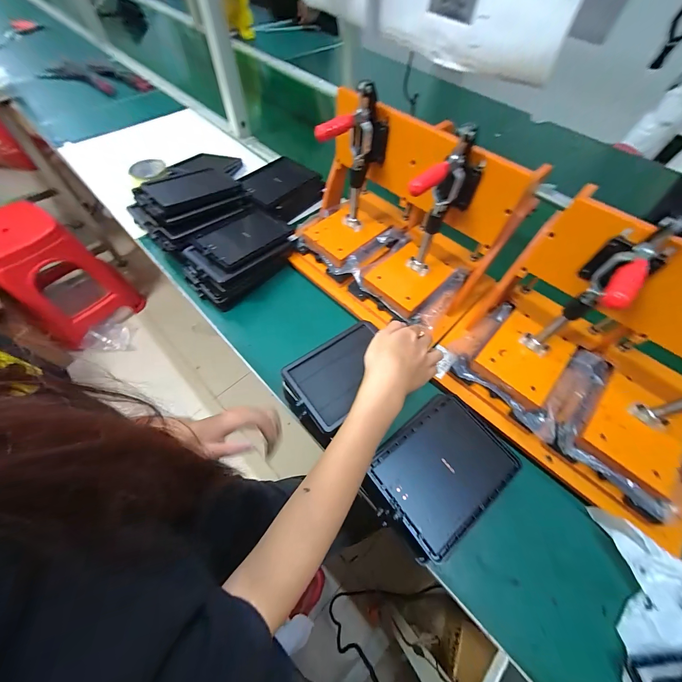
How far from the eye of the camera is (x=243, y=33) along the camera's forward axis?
55.83 inches

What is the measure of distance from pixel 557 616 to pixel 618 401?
277mm

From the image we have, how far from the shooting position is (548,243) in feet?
1.253

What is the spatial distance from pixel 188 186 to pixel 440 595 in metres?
1.300

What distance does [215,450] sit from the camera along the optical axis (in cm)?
32.7

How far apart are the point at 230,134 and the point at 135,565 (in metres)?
1.055

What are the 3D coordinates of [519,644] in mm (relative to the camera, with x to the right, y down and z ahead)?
(198, 337, 323)

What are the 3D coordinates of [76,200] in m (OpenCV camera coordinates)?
(-1.324, -0.705, 1.455)

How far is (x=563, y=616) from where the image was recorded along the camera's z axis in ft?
1.114

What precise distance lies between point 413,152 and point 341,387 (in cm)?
36.5

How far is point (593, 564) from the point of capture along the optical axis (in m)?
0.366

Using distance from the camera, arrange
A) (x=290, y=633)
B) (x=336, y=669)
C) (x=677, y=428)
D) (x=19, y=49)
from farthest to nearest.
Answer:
(x=19, y=49), (x=336, y=669), (x=290, y=633), (x=677, y=428)

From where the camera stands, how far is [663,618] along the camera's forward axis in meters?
0.326

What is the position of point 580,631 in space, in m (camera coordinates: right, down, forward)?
(0.274, 0.333, 0.333)

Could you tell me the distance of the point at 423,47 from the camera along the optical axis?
1.401 feet

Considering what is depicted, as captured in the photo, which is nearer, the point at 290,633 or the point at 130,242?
the point at 290,633

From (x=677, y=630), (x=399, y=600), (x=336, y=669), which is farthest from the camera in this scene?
(x=399, y=600)

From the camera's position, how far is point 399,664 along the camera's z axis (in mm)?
863

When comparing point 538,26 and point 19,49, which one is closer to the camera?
point 538,26

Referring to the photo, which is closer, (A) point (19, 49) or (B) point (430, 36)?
(B) point (430, 36)

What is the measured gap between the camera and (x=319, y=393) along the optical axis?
1.337 ft

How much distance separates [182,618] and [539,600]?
1.283 feet

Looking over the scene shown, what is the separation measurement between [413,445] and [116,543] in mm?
294
